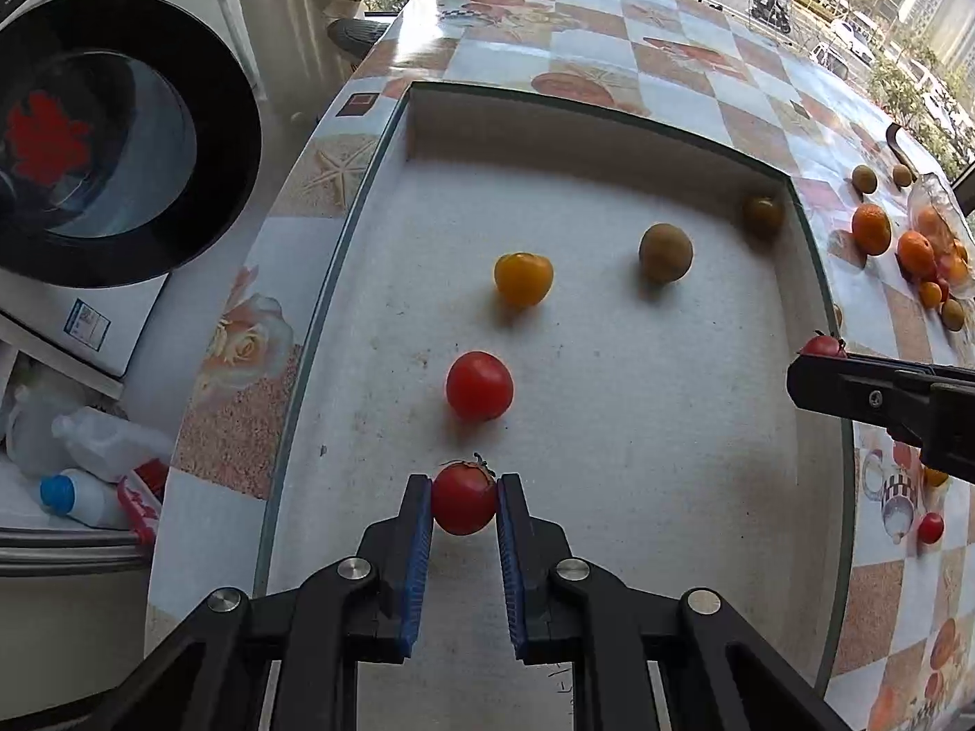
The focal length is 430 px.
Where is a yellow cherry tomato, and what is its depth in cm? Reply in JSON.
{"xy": [524, 277], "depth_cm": 15.0}
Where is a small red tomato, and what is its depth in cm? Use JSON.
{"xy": [462, 492], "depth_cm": 11.4}
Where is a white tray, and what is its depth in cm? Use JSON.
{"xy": [651, 430], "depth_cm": 15.0}
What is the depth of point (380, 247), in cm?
17.6
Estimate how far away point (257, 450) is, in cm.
15.0
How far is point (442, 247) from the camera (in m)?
0.175
